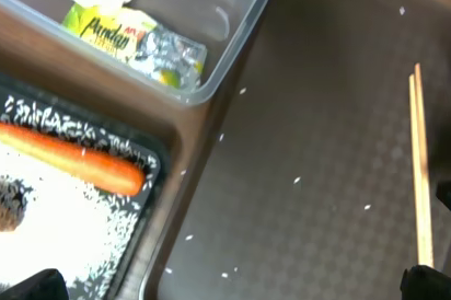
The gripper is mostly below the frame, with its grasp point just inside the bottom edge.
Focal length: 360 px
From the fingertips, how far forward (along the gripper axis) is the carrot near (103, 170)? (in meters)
about 0.197 m
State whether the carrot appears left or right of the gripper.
left
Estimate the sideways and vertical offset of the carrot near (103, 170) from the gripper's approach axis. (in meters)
left by 0.112 m / down by 0.068 m
